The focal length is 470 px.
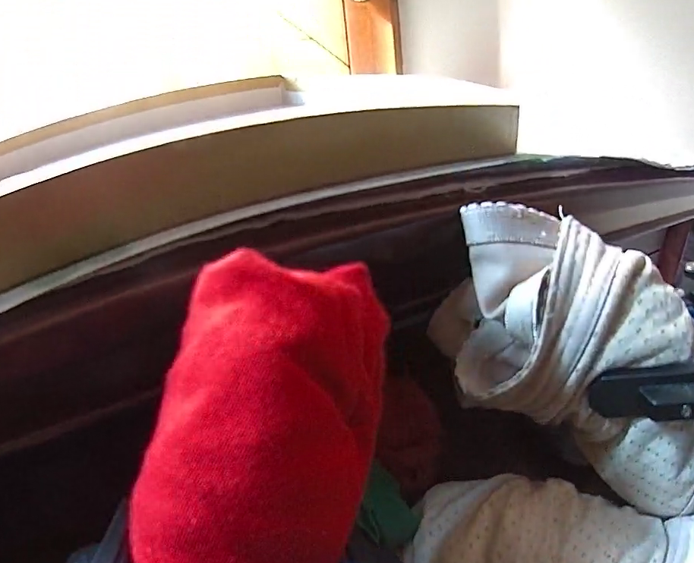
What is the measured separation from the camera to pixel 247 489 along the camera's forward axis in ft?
0.192

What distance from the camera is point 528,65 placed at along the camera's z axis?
2.437ft

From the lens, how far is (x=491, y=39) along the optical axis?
0.751m

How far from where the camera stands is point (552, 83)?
2.414 feet

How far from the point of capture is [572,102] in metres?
0.729

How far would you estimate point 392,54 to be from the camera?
80.3 centimetres

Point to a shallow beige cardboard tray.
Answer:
(171, 190)
